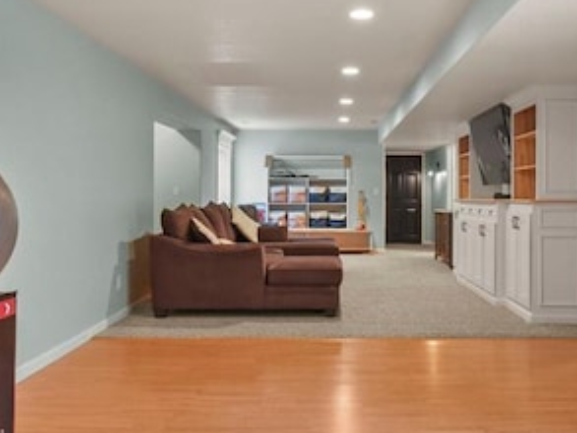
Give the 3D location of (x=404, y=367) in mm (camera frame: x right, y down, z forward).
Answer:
(761, 971, 3986)

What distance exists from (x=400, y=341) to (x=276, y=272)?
143 cm

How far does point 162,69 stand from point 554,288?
13.3 ft

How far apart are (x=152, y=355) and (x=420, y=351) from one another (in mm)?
1881

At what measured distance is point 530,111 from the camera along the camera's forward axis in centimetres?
543

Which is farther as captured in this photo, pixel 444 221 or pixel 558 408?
pixel 444 221

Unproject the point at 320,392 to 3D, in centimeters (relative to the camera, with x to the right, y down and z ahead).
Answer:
(19, 99, 352)

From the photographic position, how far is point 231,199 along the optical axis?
37.4 feet

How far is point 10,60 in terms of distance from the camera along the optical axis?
11.8 ft

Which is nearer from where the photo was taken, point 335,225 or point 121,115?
point 121,115

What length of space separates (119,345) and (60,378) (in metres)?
0.83

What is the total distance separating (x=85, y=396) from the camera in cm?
350

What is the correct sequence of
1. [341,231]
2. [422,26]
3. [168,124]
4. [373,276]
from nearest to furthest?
[422,26]
[168,124]
[373,276]
[341,231]

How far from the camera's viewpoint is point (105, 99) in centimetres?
496

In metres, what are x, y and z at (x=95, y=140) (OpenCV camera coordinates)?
(-1.46, -0.59, 4.77)

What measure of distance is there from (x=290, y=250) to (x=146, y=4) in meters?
3.75

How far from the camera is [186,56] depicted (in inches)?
204

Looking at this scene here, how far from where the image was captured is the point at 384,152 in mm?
11747

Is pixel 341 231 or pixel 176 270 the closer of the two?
pixel 176 270

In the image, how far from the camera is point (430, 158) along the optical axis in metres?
13.0

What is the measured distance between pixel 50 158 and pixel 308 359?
2148 millimetres

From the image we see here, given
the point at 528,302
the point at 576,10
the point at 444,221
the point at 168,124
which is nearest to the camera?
the point at 576,10

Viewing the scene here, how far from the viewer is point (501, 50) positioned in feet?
12.1
